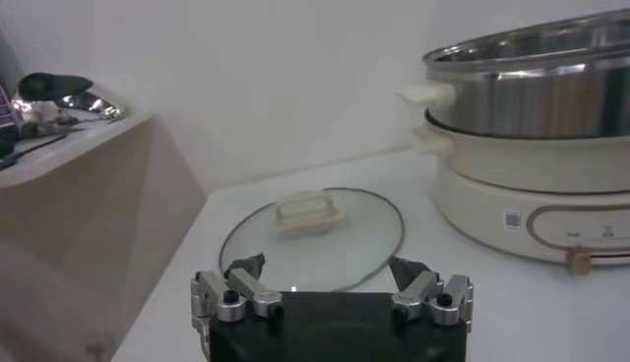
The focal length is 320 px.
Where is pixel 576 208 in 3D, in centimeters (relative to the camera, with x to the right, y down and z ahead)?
(24.3, 2.4, 30.0)

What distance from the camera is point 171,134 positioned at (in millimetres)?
695

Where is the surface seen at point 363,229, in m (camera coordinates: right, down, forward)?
(0.069, 0.070, 0.474)

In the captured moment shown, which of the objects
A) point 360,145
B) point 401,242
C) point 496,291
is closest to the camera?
point 496,291

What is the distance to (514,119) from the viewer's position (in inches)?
11.45

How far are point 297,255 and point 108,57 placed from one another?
54.2 centimetres

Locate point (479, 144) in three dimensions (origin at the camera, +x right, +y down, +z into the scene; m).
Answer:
(0.166, -0.039, 0.327)

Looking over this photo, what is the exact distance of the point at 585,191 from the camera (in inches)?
11.47

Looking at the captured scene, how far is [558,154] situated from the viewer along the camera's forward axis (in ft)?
0.931

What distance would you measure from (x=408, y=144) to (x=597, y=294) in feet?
1.517

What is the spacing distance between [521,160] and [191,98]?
59.7 cm

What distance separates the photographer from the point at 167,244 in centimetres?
81.3

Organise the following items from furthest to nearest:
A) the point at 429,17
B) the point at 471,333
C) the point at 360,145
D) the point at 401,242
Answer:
1. the point at 360,145
2. the point at 429,17
3. the point at 401,242
4. the point at 471,333

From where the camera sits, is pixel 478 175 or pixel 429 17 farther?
pixel 429 17

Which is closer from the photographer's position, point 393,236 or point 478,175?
point 478,175

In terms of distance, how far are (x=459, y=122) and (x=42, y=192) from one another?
87.9cm

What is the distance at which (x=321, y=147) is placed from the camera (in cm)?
71.7

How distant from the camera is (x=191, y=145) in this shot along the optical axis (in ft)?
2.321

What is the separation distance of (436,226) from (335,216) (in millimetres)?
141

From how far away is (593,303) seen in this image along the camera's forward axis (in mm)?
295

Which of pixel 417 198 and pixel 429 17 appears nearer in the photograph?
pixel 417 198

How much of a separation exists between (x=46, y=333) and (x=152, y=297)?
79.0 cm

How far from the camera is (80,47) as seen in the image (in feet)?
2.025
